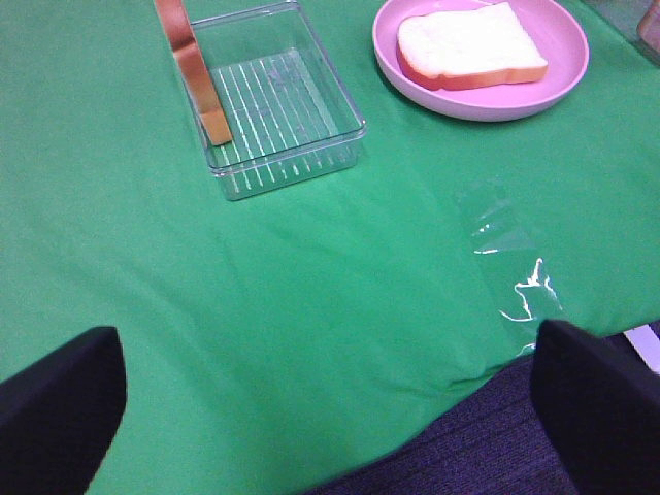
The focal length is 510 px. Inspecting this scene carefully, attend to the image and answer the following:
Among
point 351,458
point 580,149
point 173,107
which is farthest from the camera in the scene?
point 173,107

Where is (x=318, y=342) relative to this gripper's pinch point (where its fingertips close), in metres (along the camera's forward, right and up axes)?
(0.244, -0.007, -0.053)

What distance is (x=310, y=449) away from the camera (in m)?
0.327

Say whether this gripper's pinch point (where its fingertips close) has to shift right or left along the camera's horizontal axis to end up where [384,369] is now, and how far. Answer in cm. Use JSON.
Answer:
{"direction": "right", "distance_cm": 3.9}

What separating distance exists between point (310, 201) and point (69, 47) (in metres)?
0.331

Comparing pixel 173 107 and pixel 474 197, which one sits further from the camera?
pixel 173 107

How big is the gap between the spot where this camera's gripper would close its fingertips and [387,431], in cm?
23.8

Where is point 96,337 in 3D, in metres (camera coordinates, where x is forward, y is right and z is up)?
(0.109, -0.049, -0.024)

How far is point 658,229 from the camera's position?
0.418 metres

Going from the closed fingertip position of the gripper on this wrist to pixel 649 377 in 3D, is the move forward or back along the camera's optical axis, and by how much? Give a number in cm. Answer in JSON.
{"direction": "back", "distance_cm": 3.1}

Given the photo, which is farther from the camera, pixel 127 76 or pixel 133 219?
pixel 127 76

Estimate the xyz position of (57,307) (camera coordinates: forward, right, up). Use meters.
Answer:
(0.382, -0.201, -0.062)

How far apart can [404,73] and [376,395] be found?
31.2 cm

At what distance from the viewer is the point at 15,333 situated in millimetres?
371

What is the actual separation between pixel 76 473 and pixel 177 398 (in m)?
0.258

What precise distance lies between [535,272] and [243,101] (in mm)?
309

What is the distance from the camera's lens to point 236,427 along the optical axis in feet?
1.097

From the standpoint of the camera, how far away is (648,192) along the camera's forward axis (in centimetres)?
43.8

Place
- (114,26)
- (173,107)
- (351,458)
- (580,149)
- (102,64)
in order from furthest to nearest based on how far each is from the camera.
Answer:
(114,26), (102,64), (173,107), (580,149), (351,458)

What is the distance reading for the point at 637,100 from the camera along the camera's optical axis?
19.72 inches

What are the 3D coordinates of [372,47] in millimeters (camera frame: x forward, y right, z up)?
(547, 48, 190)

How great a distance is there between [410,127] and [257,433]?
0.983ft

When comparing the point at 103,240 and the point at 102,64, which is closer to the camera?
the point at 103,240

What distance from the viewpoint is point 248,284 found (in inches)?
15.40

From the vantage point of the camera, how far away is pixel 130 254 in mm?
407

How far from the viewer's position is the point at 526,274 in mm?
395

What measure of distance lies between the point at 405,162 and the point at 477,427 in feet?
2.483
